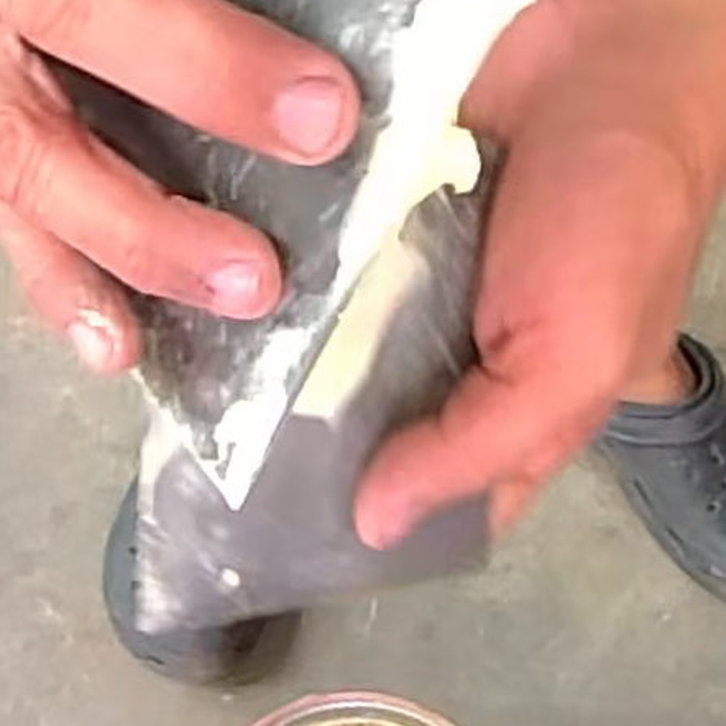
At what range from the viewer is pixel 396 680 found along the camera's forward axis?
0.777m

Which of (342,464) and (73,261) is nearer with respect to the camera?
(73,261)

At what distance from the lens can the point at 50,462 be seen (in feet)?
2.908

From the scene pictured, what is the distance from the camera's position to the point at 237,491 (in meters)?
0.256

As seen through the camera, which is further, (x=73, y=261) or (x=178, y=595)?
(x=178, y=595)

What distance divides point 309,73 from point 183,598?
5.26 inches

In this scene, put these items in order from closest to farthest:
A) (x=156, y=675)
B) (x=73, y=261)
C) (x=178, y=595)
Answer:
(x=73, y=261), (x=178, y=595), (x=156, y=675)

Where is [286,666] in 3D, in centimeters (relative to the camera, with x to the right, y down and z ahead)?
(-4.9, 19.5, 77.5)

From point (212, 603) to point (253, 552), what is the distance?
16 millimetres

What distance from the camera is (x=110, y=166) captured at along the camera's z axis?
0.739ft

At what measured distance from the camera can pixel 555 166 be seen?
0.261m

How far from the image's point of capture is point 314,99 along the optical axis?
0.687ft

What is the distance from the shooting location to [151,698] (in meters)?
0.779

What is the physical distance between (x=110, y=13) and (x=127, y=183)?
0.033 metres

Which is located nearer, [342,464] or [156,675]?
[342,464]

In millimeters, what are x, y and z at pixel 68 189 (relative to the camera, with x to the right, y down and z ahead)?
(-53, -31, 224)

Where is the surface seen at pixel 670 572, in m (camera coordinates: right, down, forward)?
(0.207, 0.142, 0.828)

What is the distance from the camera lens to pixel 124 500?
0.834m

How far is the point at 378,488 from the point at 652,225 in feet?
0.273

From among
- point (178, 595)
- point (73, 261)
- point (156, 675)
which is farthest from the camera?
point (156, 675)

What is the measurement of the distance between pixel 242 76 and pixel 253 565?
0.419 ft

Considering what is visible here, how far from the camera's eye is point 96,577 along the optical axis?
0.826 metres

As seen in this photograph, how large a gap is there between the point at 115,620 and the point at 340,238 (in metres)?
0.616
